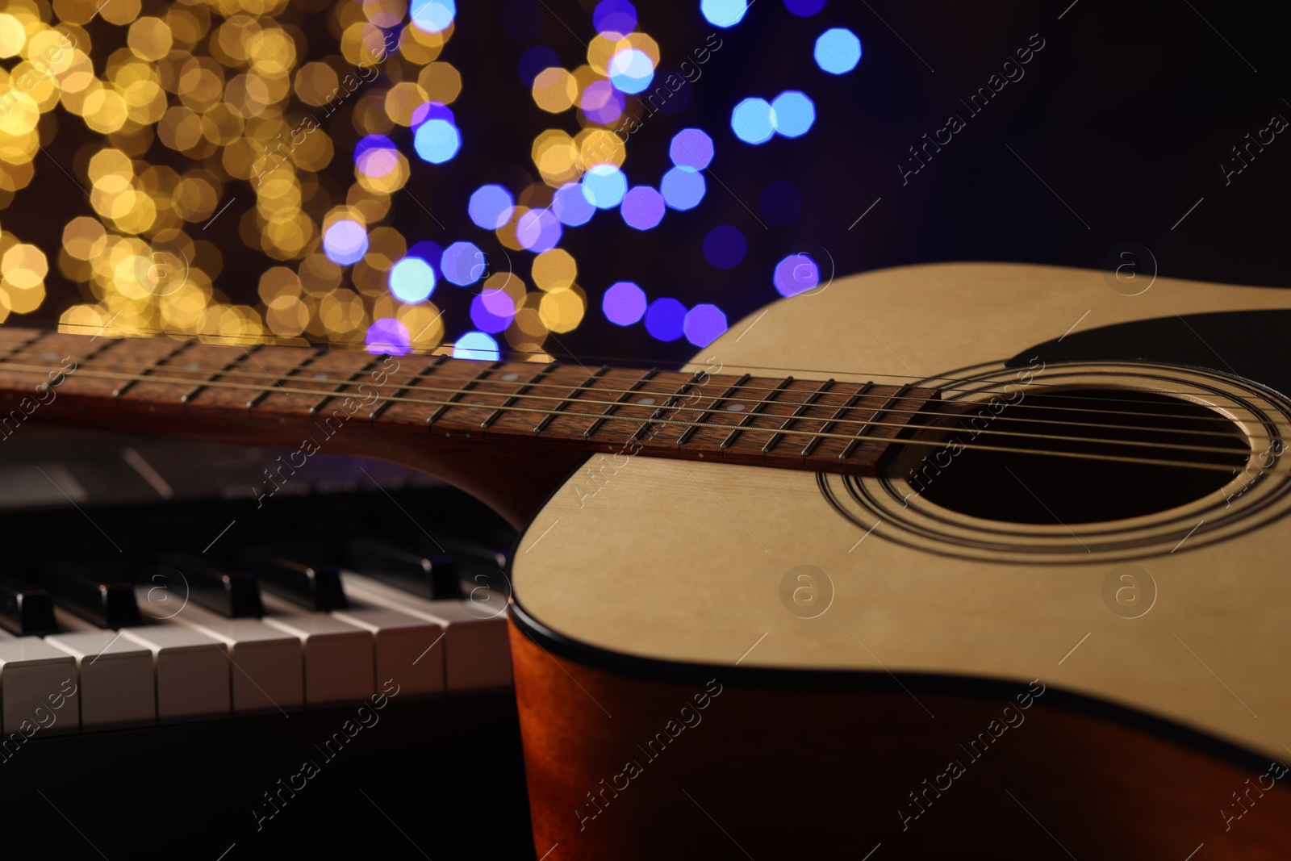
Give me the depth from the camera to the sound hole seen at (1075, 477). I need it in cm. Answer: 42.5
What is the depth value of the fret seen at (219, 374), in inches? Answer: 19.0
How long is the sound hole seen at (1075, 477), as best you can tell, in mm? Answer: 119
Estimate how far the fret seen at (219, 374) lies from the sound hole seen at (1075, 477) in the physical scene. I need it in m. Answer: 0.332
